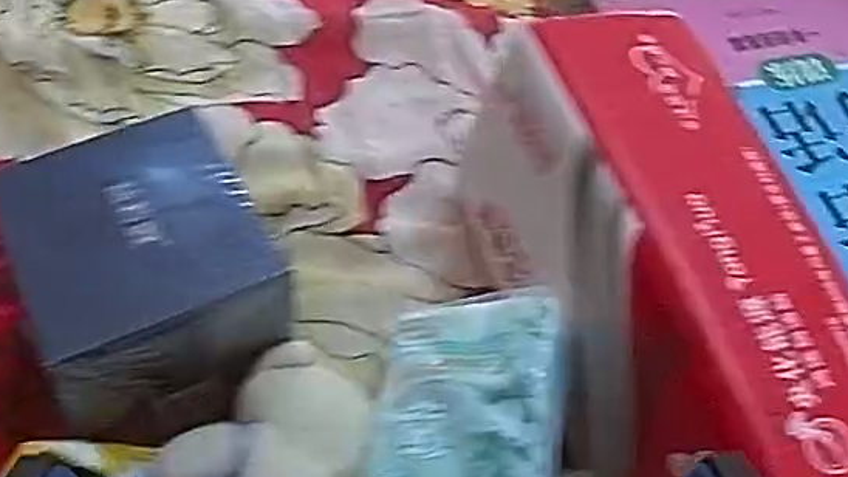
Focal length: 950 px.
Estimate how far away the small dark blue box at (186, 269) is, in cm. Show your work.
Physical span ≈ 7.2 cm
Opposite edges: (30, 321), (274, 241)
Apparent span = √((274 − 30)² + (321 − 241)²) = 257 px
Distance = focal length × physical span / apparent span = 950 × 7.2 / 257 = 26.6 cm
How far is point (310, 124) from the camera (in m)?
0.368
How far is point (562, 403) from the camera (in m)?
0.262
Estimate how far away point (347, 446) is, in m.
0.273
